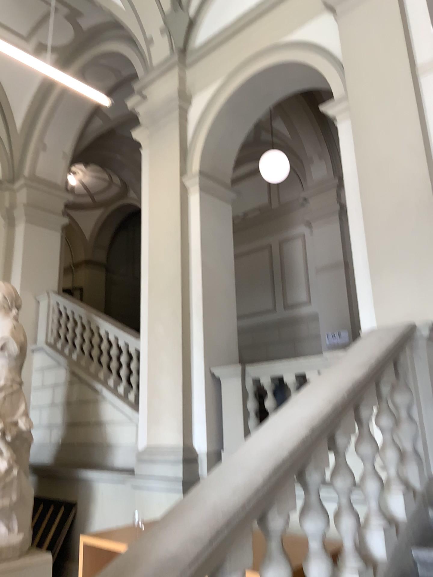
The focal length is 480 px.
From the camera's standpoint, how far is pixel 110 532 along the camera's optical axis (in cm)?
321

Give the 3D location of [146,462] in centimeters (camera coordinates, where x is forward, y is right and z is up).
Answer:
(480, -69, -179)

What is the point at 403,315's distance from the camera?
136 inches

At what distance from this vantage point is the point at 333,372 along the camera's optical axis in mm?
2352

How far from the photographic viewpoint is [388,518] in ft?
7.70

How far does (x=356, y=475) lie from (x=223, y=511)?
3.77 ft

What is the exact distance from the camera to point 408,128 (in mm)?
3713

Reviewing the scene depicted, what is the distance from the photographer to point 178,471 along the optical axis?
4613mm

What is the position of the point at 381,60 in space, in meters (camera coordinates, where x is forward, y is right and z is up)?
(3.97, 1.37, 1.83)

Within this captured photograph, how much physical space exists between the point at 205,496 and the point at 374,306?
2.53 m

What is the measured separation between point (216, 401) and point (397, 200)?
2610mm

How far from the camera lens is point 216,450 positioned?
4793mm

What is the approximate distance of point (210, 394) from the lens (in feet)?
16.1

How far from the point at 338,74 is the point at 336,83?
0.28 feet

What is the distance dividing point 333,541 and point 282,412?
141cm

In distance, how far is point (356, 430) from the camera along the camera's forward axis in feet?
7.81

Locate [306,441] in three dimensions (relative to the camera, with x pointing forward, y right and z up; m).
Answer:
(2.03, 0.38, -0.67)
